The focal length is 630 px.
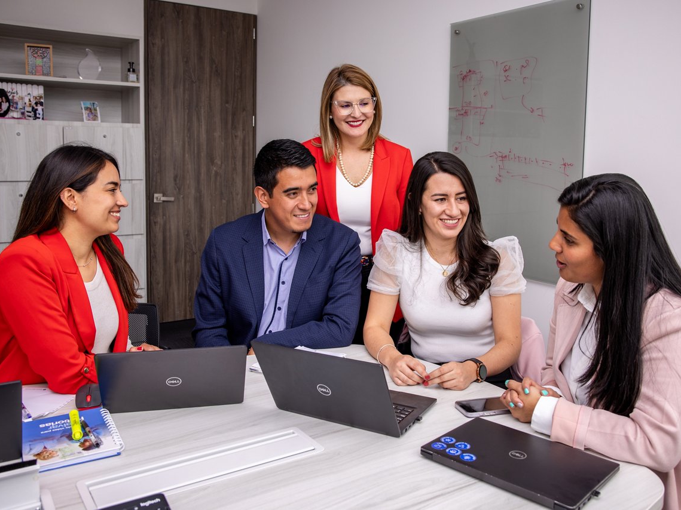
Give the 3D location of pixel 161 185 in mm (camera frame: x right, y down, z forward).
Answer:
(-1557, -605, 5461)

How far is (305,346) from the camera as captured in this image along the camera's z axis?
90.5 inches

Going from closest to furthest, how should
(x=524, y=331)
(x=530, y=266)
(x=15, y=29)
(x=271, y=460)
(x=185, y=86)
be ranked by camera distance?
(x=271, y=460), (x=524, y=331), (x=530, y=266), (x=15, y=29), (x=185, y=86)

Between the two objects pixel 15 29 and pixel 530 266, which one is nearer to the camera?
pixel 530 266

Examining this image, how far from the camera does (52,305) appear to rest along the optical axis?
1943 millimetres

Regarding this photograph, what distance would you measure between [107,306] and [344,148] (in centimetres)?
133

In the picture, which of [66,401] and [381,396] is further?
[66,401]

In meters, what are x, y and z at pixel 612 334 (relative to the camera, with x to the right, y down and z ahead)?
(0.67, 0.20, 1.54)

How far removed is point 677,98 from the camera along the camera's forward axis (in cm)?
264

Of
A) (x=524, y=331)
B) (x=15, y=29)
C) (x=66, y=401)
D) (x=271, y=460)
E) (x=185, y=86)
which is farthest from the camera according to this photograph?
(x=185, y=86)

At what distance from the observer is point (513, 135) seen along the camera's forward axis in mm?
3406

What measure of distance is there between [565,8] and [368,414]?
2471 millimetres

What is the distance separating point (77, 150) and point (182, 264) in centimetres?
355

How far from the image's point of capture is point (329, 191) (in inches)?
115

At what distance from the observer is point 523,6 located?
10.9ft

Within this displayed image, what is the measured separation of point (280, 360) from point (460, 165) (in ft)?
3.62

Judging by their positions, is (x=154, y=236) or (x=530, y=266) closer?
(x=530, y=266)

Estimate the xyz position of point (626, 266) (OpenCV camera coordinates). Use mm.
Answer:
(695, 28, 1506)

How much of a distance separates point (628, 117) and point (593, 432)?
74.1 inches

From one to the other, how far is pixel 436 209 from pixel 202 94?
3837mm

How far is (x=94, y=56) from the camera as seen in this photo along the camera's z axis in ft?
16.2

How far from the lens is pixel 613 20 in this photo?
2.88 m

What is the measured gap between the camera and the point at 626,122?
9.33ft
